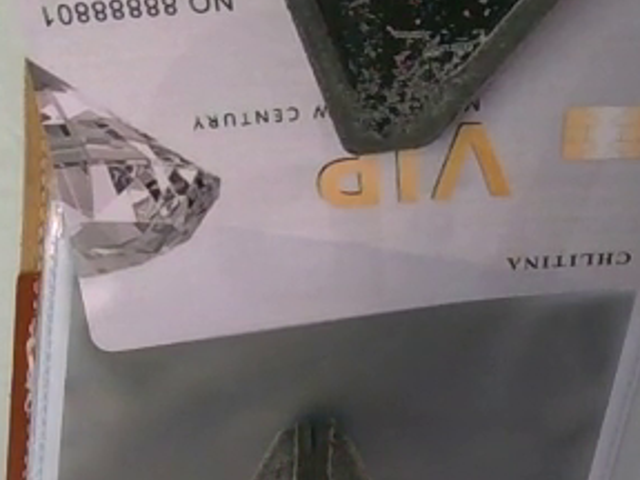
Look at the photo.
> How far into the scene is point [56, 61], counting from the camera (meters)? Number only.
0.128
> Can you tell how far point [352, 410] is from the camera (meters)? Number only.
0.148
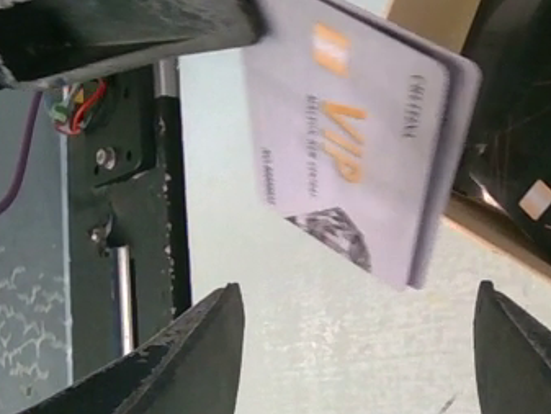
> How far into the scene is point [20, 352], counting from the camera (meters)? Number only.
0.564
> Can you tell how far point [445, 334] is from the camera (meters)? Number only.
0.280
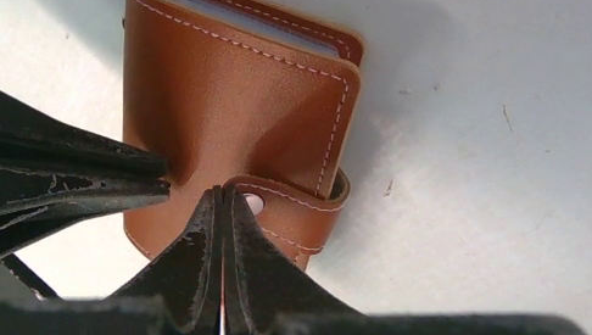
> How far into the scene is point [179, 260], counting from the camera (meters)? Number only.
0.092
> Can you tell how far point [420, 104] is from the camera (meters)? Number only.
0.150
